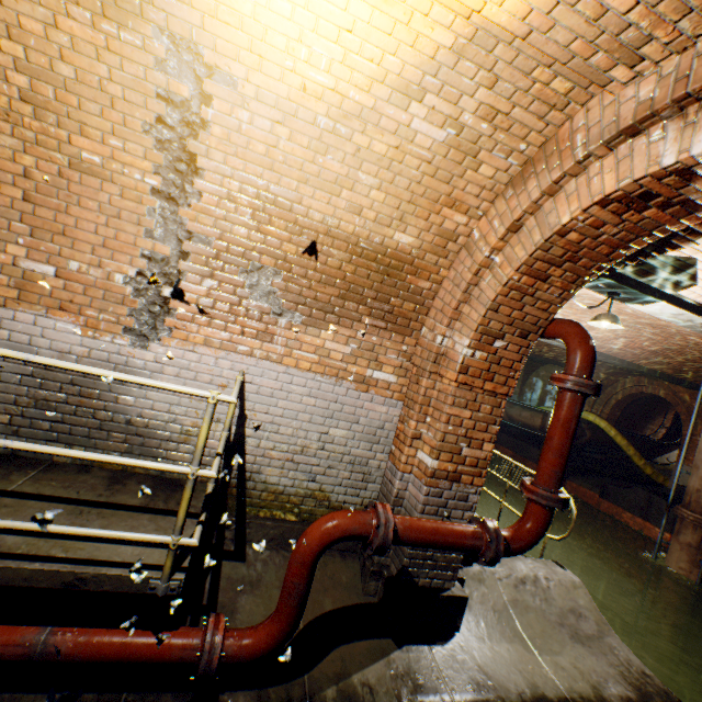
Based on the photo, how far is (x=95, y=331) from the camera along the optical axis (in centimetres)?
324

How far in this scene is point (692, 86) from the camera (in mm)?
1814

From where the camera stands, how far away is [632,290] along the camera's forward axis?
4805mm

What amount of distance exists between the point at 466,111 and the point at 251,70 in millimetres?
1599

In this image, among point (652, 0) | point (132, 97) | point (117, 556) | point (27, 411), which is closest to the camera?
point (652, 0)

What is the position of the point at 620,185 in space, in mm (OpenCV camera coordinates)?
(1719, -1054, 2240)

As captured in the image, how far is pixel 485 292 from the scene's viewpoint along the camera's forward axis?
3303mm

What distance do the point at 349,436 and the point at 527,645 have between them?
113 inches

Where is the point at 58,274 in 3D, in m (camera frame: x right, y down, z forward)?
(-2.59, -0.68, 3.11)

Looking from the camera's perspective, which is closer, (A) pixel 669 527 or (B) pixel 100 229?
(B) pixel 100 229

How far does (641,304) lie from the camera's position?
208 inches

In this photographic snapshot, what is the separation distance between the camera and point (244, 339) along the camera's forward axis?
357 cm

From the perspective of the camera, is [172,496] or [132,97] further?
[172,496]

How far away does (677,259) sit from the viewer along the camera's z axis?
420cm

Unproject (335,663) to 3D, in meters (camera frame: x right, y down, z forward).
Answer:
(-0.13, 2.62, 2.95)

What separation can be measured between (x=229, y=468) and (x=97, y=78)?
137 inches

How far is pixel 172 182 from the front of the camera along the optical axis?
3045mm

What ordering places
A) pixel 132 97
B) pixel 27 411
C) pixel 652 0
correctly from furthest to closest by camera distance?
1. pixel 27 411
2. pixel 132 97
3. pixel 652 0

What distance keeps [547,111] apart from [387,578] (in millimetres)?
4294

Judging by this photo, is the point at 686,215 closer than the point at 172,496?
Yes

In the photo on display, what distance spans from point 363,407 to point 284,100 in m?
2.94

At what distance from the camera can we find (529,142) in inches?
109

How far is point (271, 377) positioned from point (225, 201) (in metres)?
1.74
